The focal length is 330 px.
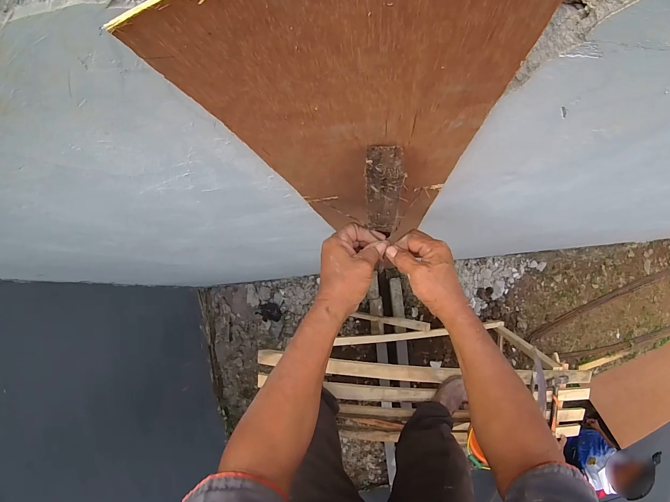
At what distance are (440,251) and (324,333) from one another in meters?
0.181

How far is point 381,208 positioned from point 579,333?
2845 millimetres

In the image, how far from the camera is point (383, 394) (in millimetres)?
1181

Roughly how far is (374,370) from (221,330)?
5.749 feet

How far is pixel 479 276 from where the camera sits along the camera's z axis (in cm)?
237.3

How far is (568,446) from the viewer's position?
1.358 meters

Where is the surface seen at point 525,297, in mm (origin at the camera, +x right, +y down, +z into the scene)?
(1527, 359, 2349)

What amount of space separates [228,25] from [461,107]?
177 millimetres

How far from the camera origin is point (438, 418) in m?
1.023

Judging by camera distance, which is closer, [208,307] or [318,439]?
[318,439]

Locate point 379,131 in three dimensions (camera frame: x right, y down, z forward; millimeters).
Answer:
(36, -100, 265)

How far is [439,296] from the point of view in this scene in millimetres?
406

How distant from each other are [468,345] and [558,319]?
2.587 m

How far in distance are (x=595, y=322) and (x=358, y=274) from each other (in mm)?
2922

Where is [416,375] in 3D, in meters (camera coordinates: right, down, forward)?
(0.306, 0.473, 1.178)

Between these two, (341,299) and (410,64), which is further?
(341,299)

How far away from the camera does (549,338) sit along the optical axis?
2306 mm

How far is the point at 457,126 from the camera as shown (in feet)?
0.843

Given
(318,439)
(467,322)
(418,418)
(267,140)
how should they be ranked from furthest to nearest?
(418,418)
(318,439)
(467,322)
(267,140)

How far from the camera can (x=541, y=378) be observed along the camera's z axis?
1.128 m

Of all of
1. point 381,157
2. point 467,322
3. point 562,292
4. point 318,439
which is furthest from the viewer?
point 562,292

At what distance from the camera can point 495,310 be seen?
2.353 m

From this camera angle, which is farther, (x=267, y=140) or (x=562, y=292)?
(x=562, y=292)
